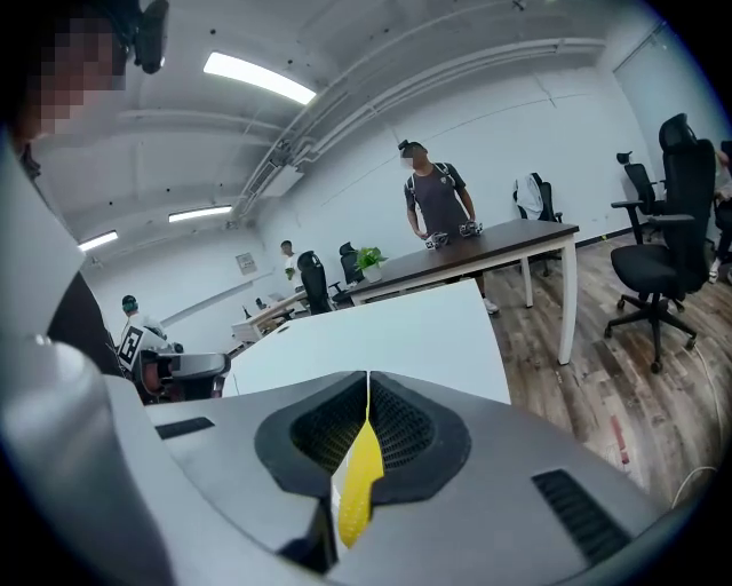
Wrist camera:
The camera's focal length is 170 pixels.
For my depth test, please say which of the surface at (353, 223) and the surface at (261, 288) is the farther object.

The surface at (261, 288) lies farther out.

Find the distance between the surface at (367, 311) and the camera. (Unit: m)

The surface at (367, 311) sits about 0.58 m away.

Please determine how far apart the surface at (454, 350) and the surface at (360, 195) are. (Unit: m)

Just about 3.24 m.

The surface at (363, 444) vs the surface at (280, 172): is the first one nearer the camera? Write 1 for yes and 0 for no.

1

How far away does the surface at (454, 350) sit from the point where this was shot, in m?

Its depth is about 0.24 m.

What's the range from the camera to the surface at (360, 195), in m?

Roughly 2.94 m.

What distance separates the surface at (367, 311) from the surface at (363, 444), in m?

It comes to 0.44 m.

